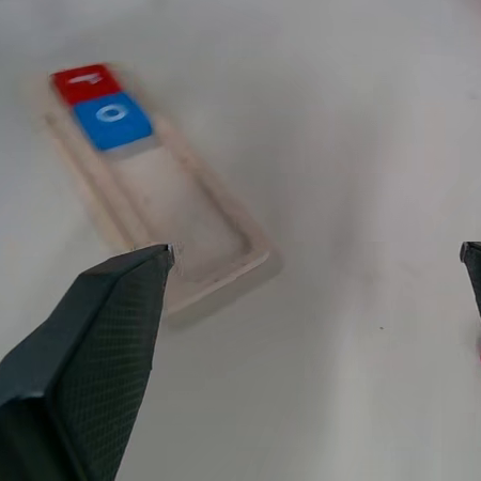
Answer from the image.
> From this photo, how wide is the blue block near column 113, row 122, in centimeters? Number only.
3.3
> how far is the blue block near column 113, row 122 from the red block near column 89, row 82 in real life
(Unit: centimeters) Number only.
4.3
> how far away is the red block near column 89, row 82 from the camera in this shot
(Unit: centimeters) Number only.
26.1
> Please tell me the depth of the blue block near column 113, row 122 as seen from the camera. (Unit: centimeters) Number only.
24.2
